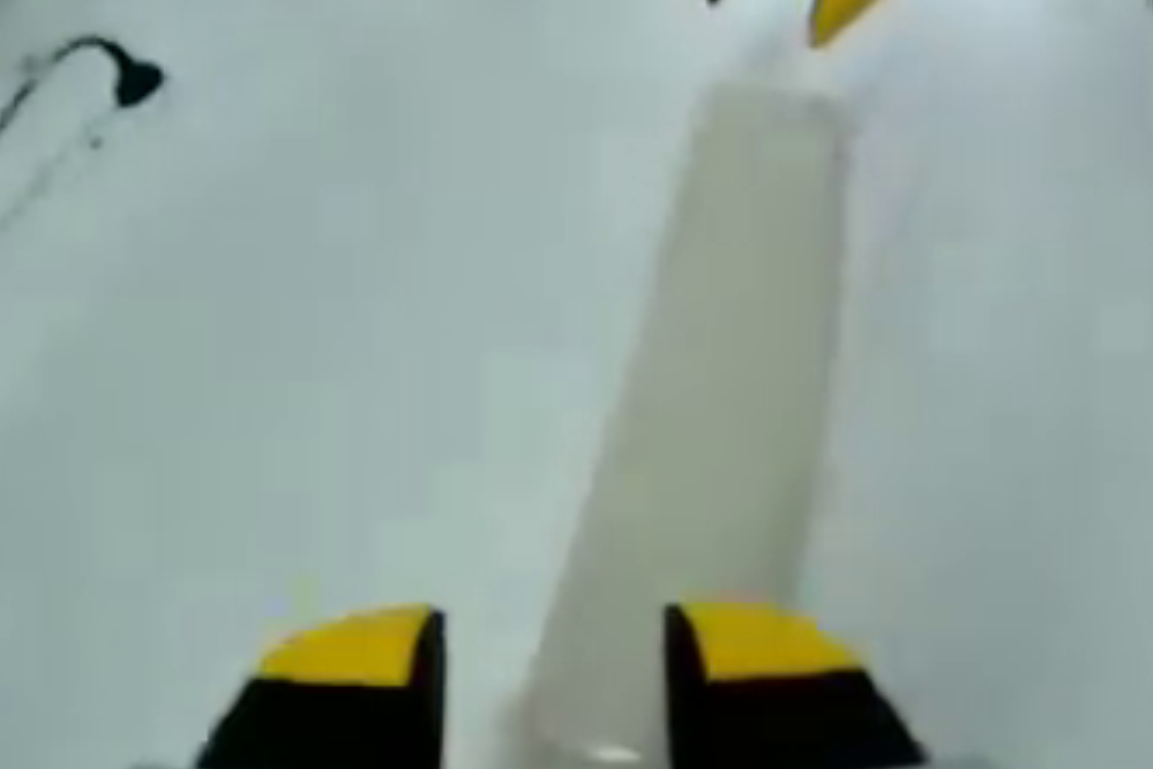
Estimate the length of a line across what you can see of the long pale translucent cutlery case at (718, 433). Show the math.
Real size ≈ 6.1 cm
Endpoints: (619, 403), (817, 463)
Apparent size = sqrt((817 - 619)^2 + (463 - 403)^2) = 207 px
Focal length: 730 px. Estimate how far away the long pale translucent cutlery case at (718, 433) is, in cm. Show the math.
Distance from the camera = focal length * real size / apparent size = 730 * 6.1 / 207 = 21.5 cm
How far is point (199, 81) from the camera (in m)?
0.391
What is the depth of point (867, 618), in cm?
16.5
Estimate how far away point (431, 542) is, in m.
0.197
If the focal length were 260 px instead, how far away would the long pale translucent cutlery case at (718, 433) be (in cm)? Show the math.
Distance from the camera = focal length * real size / apparent size = 260 * 6.1 / 207 = 7.7 cm
